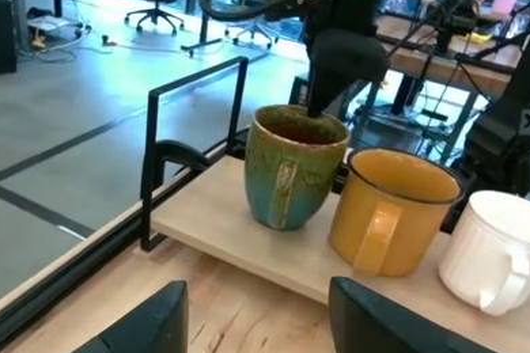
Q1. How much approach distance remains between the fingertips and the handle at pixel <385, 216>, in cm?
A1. Still 26.9 cm.

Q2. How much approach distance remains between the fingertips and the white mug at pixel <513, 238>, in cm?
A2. Still 24.2 cm.

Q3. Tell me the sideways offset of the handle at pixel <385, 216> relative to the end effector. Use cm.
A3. Something like 13.7 cm right.

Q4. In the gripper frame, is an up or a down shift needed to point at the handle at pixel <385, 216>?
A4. You'd move down.

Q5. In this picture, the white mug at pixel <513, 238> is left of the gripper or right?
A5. Pretty sure it's right.

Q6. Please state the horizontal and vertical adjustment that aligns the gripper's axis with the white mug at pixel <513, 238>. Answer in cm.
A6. Shift 23.6 cm right and 8.1 cm down.

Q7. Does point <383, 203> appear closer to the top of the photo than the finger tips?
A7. Yes.

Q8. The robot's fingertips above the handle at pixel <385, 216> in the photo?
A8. No.

